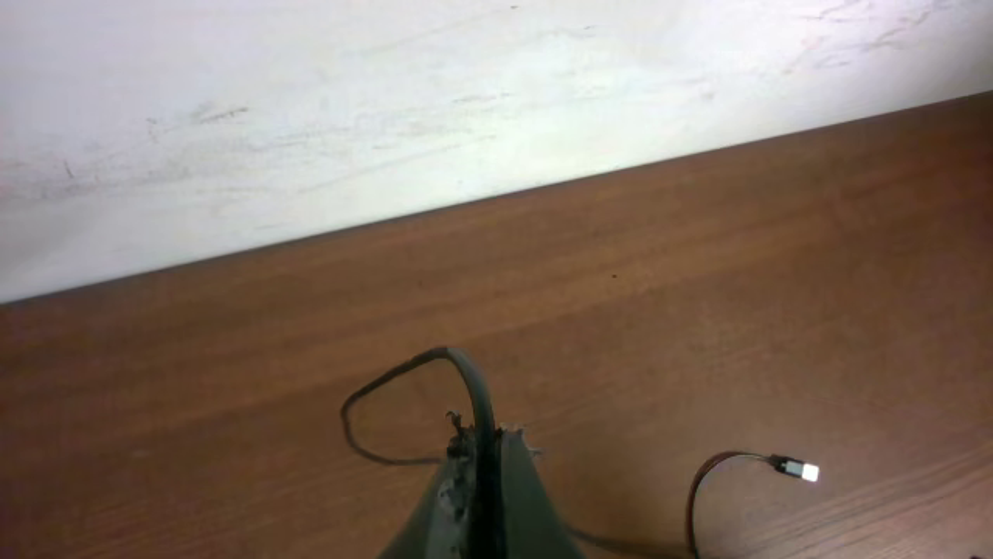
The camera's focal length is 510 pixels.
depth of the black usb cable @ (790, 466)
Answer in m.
about 0.453 metres

